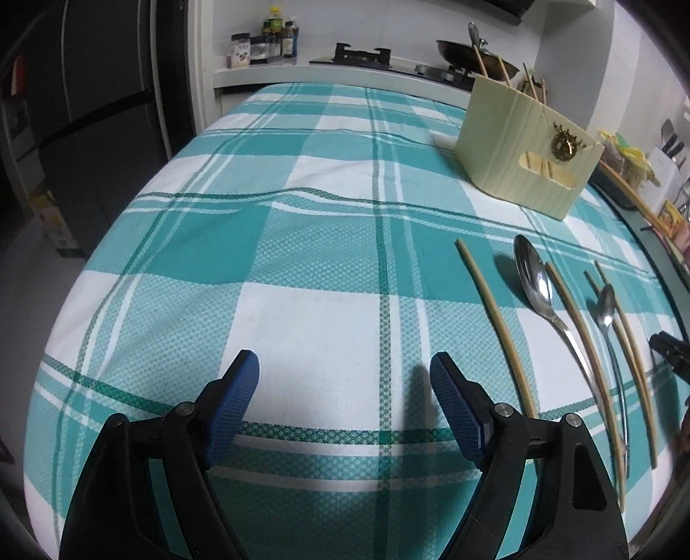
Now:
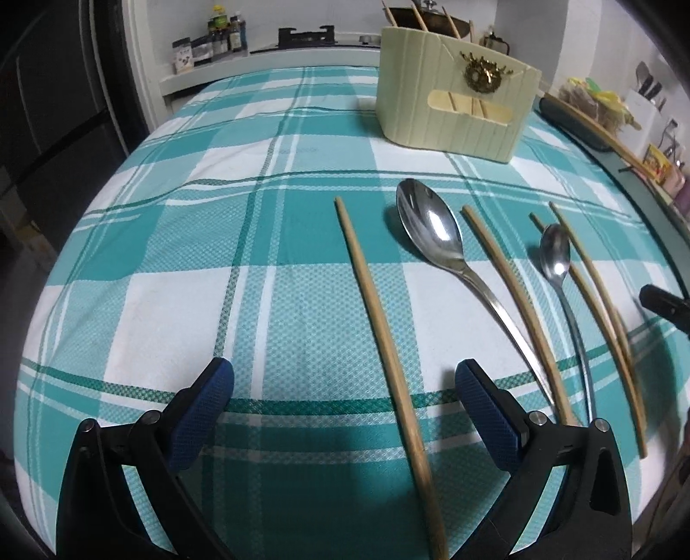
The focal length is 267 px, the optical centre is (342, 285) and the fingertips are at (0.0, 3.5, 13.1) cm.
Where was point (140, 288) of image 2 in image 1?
[258, 302]
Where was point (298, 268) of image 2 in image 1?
[443, 304]
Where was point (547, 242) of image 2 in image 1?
[601, 299]
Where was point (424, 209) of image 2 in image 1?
[533, 265]
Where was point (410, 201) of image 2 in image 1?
[524, 256]
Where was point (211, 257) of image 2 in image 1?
[351, 279]
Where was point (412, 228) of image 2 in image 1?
[526, 281]
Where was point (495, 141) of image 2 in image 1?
[558, 202]
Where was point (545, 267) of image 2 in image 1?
[598, 318]
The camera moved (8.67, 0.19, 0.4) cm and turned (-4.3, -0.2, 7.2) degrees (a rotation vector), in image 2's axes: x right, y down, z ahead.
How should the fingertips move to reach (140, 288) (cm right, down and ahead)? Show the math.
In image 1: (258, 302)
Lens distortion: too large to triangulate
Depth by eye ≈ 13.6 cm
Right of the camera ≈ -13.0 cm
Down from the camera ≈ 0.2 cm
From the fingertips = (right, down, depth) - fingertips = (-13.0, 0.2, 13.6) - (0.0, 3.5, 13.1) = (-13.0, -3.3, 0.5) cm
Between the fingers? no
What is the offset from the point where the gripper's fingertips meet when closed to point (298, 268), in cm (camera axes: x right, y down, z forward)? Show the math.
In image 1: (443, 304)
Lens distortion: small
With the camera's turn undone = (443, 304) rotated by (4.3, 0.2, -7.2) degrees = (444, 271)
Parallax in x = 444 - 298 = 146 px
Pixels from centre = 444 - 342 = 102 px
Depth = (focal length · move right - pixels from centre · move ahead) / parallax = (267 · 8.67 - 102 · 0.4) / 146 = (2314.89 - 40.8) / 146 = 2274.09 / 146 = 15.6 cm
Right of the camera = (x - centre x) · depth / focal length = (298 - 342) · 15.6 / 267 = -2.6 cm
Down from the camera = (y - centre y) · depth / focal length = (268 - 285) · 15.6 / 267 = -1.0 cm
From the fingertips = (right, down, depth) - fingertips = (-2.6, -1.0, 15.6) - (0.0, 3.5, 13.1) = (-2.6, -4.5, 2.5) cm
Between the fingers? no
